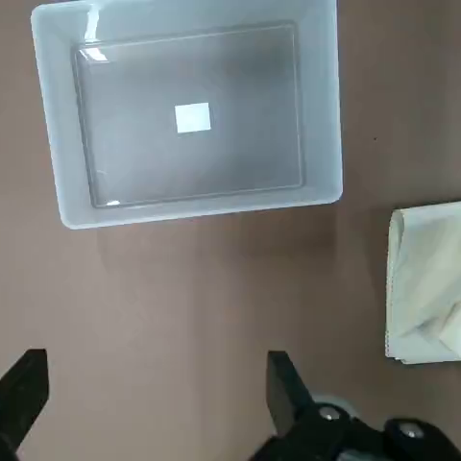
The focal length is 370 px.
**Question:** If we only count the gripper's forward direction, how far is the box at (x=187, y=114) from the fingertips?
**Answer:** about 37.8cm

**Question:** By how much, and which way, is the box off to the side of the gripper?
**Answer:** right by 1.3cm

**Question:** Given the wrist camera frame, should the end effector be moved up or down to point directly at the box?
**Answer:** up

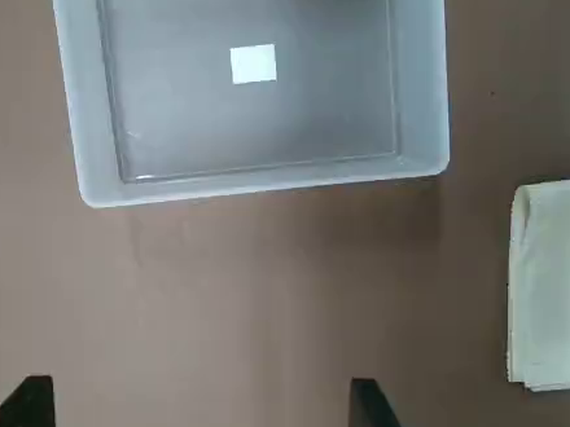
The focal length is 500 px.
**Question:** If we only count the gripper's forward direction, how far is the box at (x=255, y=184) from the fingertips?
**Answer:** about 30.2cm

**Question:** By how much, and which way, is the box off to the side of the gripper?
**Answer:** right by 2.5cm

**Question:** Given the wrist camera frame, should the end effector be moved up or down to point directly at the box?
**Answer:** up

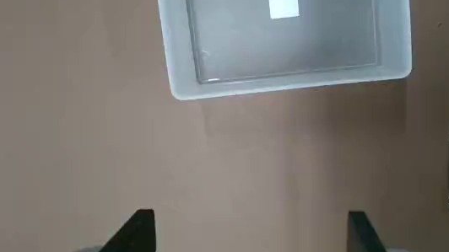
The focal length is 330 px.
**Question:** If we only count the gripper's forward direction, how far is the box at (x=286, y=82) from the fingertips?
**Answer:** about 32.6cm

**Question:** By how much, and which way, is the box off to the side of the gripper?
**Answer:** right by 2.5cm

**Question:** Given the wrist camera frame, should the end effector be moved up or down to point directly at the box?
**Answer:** up

